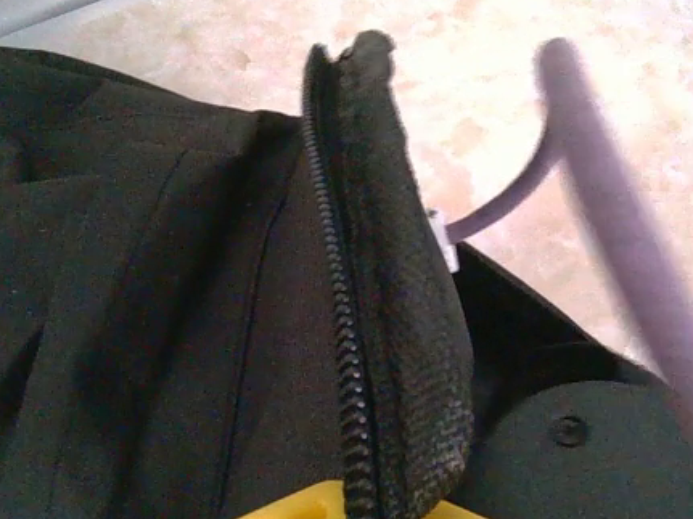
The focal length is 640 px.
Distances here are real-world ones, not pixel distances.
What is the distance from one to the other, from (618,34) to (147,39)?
0.371m

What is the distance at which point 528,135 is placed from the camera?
46.9cm

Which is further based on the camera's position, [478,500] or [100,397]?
[100,397]

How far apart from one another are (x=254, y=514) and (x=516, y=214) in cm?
39.2

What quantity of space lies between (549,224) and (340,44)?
0.209m

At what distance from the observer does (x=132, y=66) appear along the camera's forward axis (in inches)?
18.65

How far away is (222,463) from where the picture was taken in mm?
216

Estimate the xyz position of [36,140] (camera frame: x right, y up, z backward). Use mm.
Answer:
(-162, 62, -335)

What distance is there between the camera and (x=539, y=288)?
0.423 metres

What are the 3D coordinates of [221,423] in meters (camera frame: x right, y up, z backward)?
(-0.045, -0.059, -0.226)

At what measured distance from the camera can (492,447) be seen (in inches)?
4.75

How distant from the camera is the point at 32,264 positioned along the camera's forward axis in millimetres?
289

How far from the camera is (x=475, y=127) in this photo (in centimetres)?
46.9

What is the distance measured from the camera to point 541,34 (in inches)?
19.91

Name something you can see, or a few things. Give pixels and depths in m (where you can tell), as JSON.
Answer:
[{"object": "black arm housing", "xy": [582, 458], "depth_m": 0.115}, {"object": "bag", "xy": [86, 314]}, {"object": "purple cable", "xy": [647, 331]}]

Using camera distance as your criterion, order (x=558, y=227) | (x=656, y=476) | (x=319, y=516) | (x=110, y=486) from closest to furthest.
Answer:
(x=319, y=516)
(x=656, y=476)
(x=110, y=486)
(x=558, y=227)

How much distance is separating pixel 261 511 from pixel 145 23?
48.2 centimetres

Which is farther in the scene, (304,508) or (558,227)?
(558,227)
